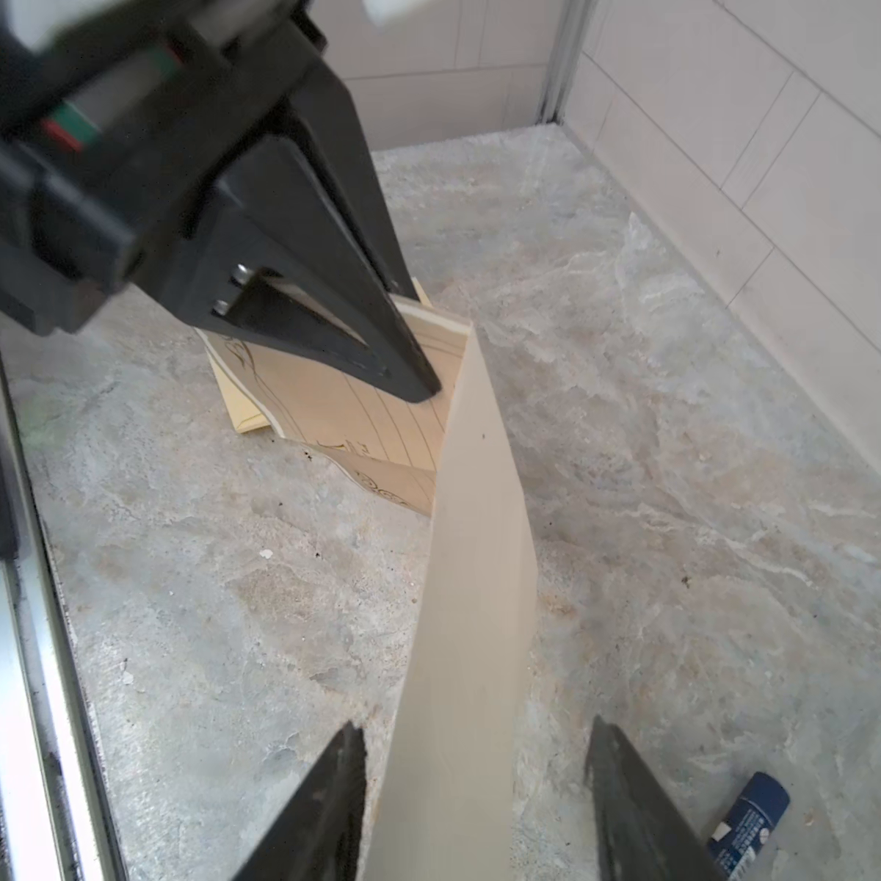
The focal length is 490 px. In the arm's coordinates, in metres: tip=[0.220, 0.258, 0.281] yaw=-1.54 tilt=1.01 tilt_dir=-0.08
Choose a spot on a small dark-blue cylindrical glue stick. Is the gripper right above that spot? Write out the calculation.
Small dark-blue cylindrical glue stick: pixel (749, 819)
Going straight down, the gripper lands at: (397, 781)
Offset right in the image ~ 0.237 m
Offset up in the image ~ -0.022 m
Image right, in the arm's axes = (cos(yaw), sin(yaw)) = (cos(-1.54), sin(-1.54)) = (0.031, -1.000)
Image up, in the arm's axes = (-sin(yaw), cos(yaw)) = (1.000, 0.031)
Move = offset right * image right + offset up * image up = 0.237 * (0.031, -1.000) + (-0.022) * (1.000, 0.031) = (-0.015, -0.238) m
Target = tip + move = (0.220, 0.258) + (-0.015, -0.238) = (0.205, 0.020) m
Length of the move = sqrt((-0.015)**2 + (-0.238)**2) = 0.238 m
Lined up (within 0.02 m)? 0.238 >= 0.02, so no
